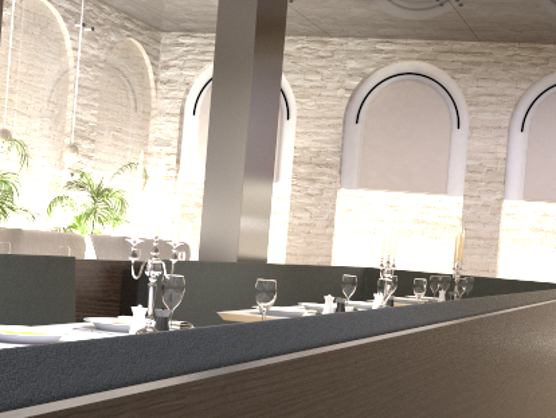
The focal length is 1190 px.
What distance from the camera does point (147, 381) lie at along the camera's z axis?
4.53ft

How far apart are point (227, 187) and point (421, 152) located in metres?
6.45

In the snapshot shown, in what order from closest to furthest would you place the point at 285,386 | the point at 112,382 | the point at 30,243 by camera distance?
the point at 112,382
the point at 285,386
the point at 30,243

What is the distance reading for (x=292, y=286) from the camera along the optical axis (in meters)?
8.79

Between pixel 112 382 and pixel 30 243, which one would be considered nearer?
pixel 112 382

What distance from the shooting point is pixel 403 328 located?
8.95 ft

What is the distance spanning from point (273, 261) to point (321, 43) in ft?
11.0

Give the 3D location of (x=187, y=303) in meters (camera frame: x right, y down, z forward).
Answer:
(-0.52, 0.54, 6.88)

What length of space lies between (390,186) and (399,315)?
1241 cm

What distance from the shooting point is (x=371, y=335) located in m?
2.43

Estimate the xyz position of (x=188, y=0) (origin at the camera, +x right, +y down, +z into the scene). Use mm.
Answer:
(-1019, -2386, 13916)

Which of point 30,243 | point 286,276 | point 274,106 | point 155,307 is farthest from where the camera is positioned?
point 30,243

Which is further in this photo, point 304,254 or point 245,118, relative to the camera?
point 304,254

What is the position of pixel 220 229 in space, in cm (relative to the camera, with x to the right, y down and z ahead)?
(-43, 16, 903)

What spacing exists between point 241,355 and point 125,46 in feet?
44.7

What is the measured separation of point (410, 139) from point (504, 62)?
59.2 inches

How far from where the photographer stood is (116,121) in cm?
1488

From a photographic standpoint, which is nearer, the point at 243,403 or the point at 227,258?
the point at 243,403

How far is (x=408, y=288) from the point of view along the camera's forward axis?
10793 millimetres

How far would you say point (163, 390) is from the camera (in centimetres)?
113

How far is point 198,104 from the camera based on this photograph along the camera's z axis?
16108mm

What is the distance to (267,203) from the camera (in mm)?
9562

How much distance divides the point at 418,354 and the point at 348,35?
13.2m
